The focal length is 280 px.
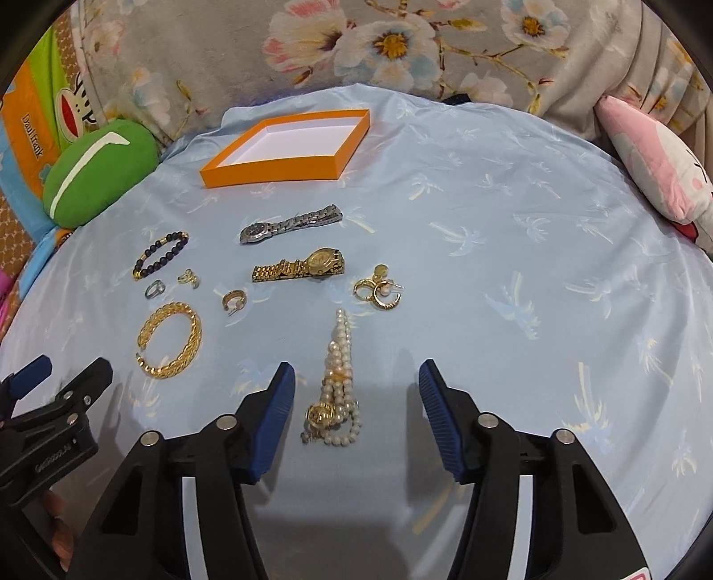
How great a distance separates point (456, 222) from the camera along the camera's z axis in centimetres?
22.0

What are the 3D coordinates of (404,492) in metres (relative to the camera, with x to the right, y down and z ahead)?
(0.020, 0.083, 0.096)

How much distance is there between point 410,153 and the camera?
1.080ft

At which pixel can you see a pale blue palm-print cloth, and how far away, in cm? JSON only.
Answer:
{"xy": [490, 223], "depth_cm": 21.8}

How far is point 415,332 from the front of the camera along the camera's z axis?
0.497 ft

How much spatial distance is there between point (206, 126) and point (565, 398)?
78.4 cm

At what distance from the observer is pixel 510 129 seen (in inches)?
14.83

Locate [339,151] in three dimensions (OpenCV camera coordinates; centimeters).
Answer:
(-2.1, -16.9, 28.1)

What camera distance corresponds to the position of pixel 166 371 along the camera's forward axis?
0.14 meters

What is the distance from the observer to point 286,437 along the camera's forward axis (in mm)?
117

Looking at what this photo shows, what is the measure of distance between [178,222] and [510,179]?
16.13 inches

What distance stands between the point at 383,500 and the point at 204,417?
0.10 metres

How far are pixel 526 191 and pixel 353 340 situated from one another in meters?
0.27

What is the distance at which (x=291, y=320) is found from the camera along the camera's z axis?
0.16 metres

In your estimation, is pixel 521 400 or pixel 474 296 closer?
pixel 521 400

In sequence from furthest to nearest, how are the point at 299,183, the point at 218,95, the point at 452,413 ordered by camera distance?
the point at 218,95 > the point at 299,183 > the point at 452,413

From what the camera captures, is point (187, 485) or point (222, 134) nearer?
point (187, 485)

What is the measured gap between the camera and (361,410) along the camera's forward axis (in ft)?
0.41
